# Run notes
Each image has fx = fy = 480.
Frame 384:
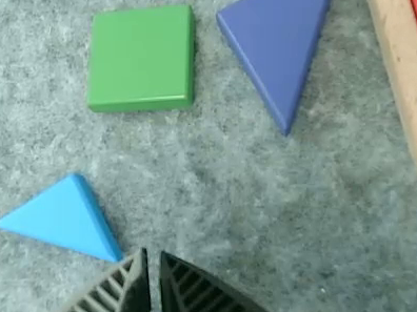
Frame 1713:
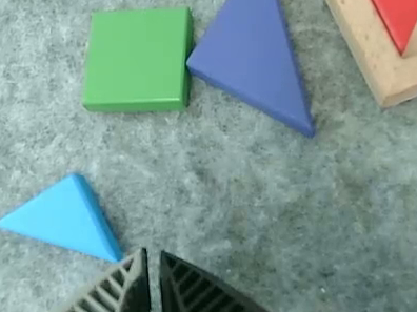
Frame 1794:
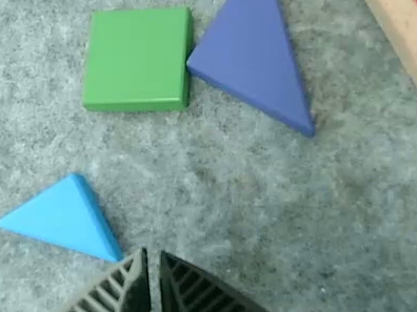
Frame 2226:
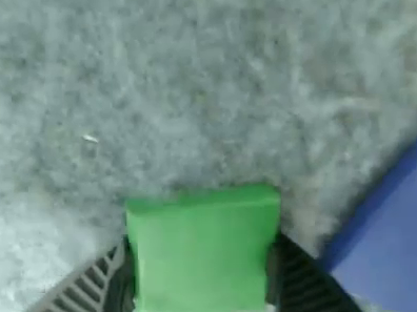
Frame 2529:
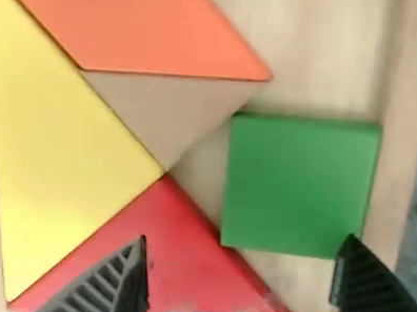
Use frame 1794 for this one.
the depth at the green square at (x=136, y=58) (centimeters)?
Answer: 16.3
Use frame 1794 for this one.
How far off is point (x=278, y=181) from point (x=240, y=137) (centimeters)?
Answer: 1.9
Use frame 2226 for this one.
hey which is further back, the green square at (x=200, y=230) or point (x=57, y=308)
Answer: green square at (x=200, y=230)
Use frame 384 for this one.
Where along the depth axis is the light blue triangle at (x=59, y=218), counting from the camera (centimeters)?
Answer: 16.0
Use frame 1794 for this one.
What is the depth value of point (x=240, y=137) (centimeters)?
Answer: 15.6
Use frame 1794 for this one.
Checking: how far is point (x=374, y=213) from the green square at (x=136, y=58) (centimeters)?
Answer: 9.0
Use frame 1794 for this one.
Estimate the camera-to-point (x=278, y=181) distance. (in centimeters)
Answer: 15.0
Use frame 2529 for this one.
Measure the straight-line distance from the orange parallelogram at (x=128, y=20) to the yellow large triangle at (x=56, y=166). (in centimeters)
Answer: 4.2
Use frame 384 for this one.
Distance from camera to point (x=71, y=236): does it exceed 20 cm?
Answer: no
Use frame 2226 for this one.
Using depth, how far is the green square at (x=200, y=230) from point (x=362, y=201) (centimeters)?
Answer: 4.6
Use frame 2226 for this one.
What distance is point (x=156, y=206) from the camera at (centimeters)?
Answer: 11.7
